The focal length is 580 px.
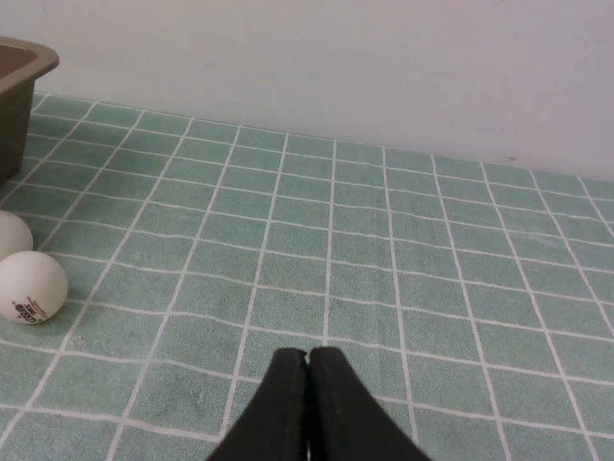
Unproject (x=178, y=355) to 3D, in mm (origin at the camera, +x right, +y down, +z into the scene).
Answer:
(-71, 69, 316)

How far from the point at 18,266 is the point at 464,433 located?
9.91 inches

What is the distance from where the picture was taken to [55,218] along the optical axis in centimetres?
40.8

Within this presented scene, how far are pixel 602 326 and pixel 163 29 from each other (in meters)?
0.42

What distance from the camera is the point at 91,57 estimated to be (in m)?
0.54

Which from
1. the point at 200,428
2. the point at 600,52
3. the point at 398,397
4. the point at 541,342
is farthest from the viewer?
the point at 600,52

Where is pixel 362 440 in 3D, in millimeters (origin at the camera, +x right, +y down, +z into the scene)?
(8, 29, 80)

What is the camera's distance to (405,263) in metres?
0.42

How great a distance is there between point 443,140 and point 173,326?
1.136ft

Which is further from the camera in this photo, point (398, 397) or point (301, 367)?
point (398, 397)

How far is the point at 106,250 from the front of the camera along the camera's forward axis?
387 mm

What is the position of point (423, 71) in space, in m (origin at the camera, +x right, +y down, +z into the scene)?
(0.104, -0.142, 0.526)

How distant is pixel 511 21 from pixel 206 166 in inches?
11.15

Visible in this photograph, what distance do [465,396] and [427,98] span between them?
1.005 feet

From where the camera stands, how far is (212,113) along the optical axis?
568 mm

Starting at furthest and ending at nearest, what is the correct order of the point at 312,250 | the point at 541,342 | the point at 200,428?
the point at 312,250
the point at 541,342
the point at 200,428

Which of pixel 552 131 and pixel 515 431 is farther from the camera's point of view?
pixel 552 131

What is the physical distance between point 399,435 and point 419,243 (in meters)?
0.37

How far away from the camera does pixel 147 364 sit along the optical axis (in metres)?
0.31

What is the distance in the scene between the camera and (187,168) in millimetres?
495

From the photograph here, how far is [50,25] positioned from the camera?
20.59 inches

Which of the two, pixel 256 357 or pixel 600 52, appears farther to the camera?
pixel 600 52

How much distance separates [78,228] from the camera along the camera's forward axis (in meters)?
0.40
